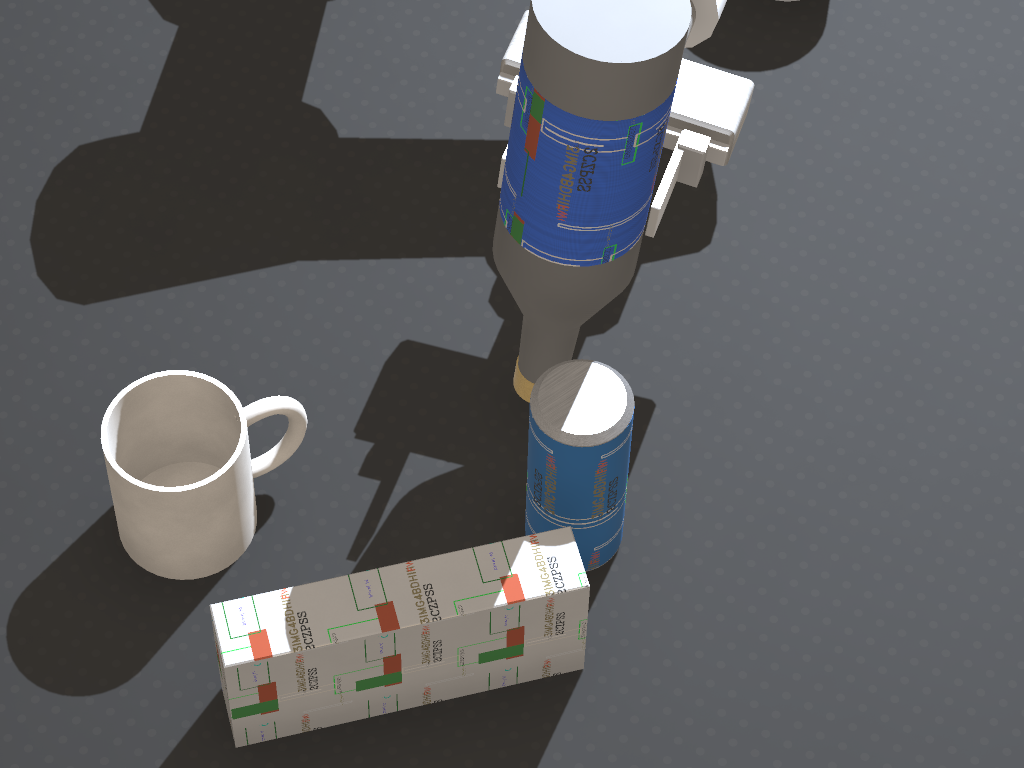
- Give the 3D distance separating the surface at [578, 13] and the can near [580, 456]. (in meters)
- 0.23 meters
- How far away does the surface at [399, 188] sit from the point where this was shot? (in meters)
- 1.66 meters
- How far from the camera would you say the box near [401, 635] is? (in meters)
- 1.40 meters
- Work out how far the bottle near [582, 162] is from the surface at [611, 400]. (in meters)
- 0.13 meters
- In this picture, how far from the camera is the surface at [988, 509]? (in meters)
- 1.55 meters
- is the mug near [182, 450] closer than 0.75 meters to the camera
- no
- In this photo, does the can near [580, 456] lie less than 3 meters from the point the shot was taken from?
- yes
